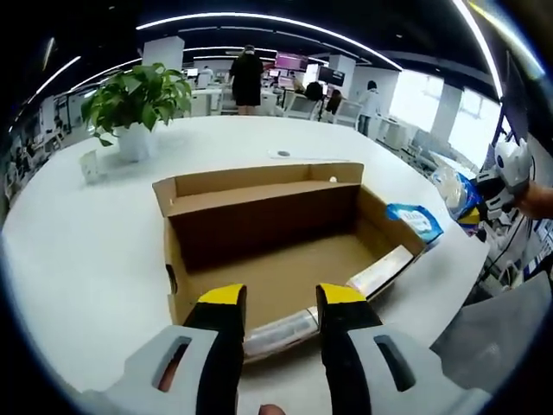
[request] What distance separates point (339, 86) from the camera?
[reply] Around 342.5 centimeters
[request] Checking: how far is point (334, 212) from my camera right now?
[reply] Around 29.5 centimeters
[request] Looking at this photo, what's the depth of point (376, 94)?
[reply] Around 282.6 centimeters
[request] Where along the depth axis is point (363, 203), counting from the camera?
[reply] Around 28.5 centimeters
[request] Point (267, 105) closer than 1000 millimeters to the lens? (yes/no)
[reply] No
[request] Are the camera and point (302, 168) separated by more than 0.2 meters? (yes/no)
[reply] Yes
